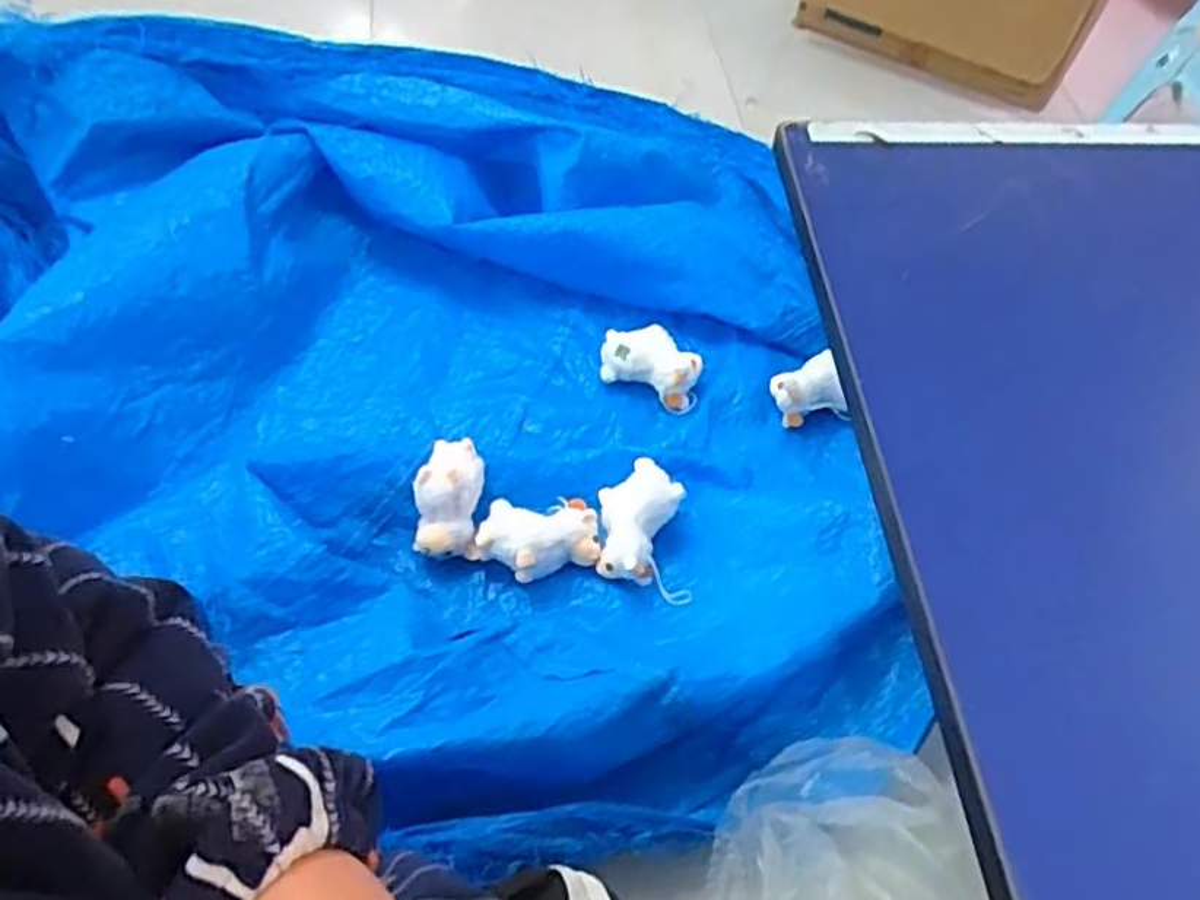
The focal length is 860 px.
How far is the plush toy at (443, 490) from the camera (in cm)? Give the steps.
Opposite edges: (443, 439), (443, 557)
True span ~ 12.5 cm
Apparent span = 557 - 439 = 118 px
Distance from the camera = focal length * true span / apparent span = 860 * 12.5 / 118 = 91.1 cm
